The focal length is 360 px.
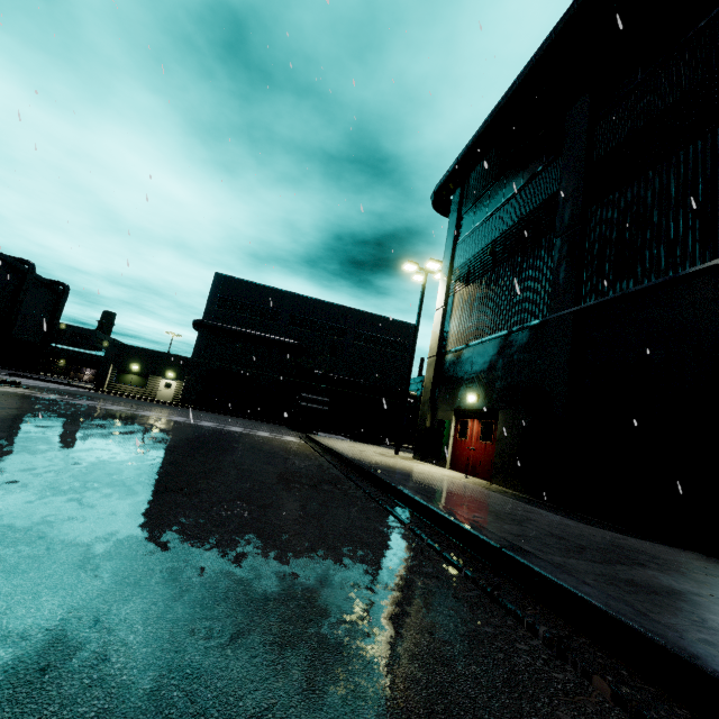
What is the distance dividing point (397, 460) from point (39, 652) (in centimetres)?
1300

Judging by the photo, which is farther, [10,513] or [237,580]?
[10,513]

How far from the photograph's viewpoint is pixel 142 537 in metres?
2.91

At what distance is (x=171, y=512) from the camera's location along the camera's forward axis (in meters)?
3.65

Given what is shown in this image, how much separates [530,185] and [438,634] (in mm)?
14449

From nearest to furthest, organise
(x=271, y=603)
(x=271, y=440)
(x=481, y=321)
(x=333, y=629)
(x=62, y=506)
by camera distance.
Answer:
(x=333, y=629) → (x=271, y=603) → (x=62, y=506) → (x=481, y=321) → (x=271, y=440)

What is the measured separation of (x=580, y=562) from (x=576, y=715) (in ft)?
7.41

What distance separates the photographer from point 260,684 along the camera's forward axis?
1.59 m

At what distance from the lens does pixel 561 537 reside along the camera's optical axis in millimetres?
4777

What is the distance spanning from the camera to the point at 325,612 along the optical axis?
90.2 inches

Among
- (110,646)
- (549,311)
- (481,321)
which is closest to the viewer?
(110,646)

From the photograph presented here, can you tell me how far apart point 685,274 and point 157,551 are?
365 inches

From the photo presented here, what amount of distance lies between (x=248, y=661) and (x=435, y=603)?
154 cm

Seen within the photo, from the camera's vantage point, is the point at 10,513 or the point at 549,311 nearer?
the point at 10,513

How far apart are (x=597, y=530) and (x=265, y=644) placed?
6.12 meters

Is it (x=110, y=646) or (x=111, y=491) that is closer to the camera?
(x=110, y=646)

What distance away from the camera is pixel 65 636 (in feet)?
5.44

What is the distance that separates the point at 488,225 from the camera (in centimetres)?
1538

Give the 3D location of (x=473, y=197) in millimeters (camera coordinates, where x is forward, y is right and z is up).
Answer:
(17453, 5536, 7881)

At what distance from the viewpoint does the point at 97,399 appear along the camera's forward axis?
21422mm

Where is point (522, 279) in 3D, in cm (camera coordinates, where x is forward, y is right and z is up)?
(1212, 551, 271)

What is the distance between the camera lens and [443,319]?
56.9 feet

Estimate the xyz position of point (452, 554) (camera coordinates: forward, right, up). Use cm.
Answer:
(379, 98, -206)
